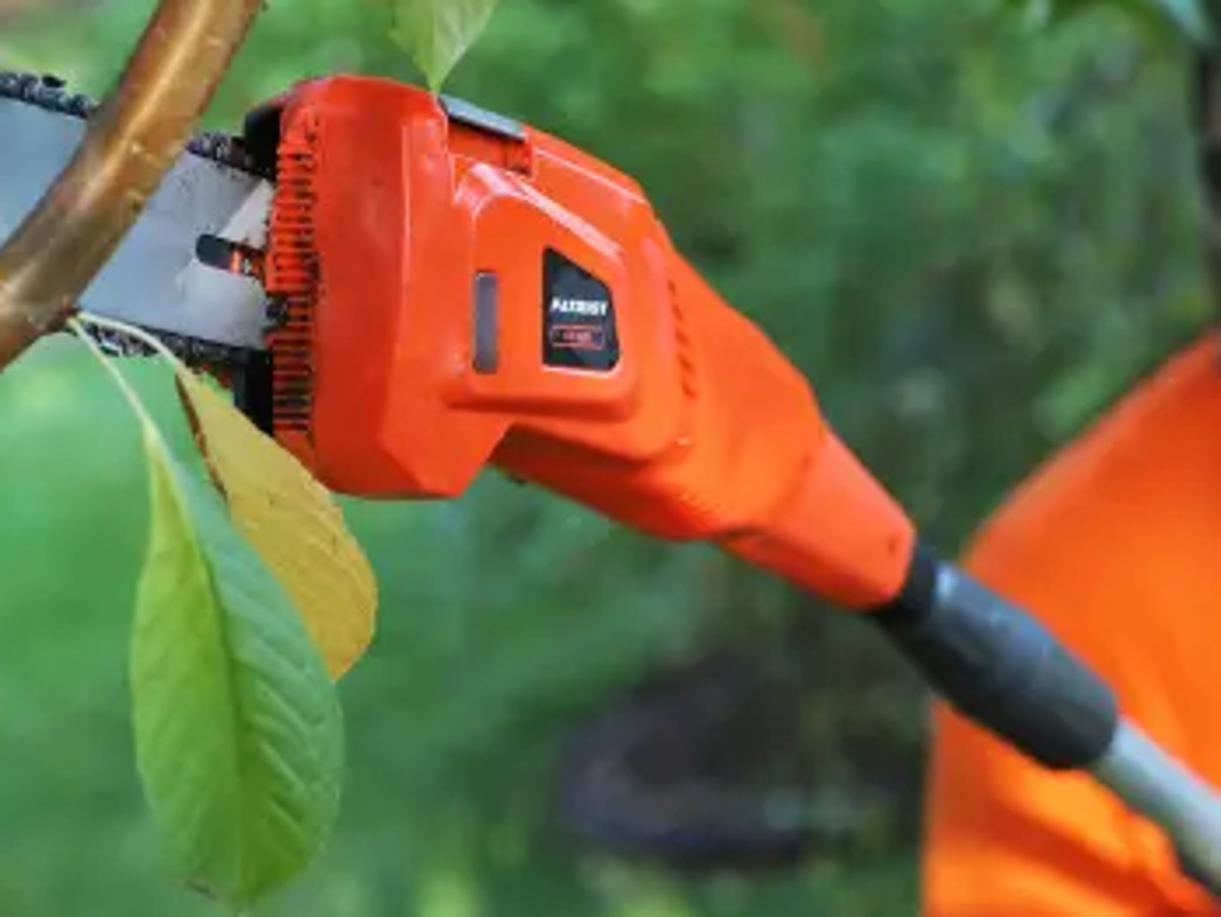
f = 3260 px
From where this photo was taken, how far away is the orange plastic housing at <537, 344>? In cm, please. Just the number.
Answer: 116.9
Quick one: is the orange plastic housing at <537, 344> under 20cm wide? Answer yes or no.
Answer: Yes.
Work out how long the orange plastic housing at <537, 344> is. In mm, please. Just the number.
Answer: 282
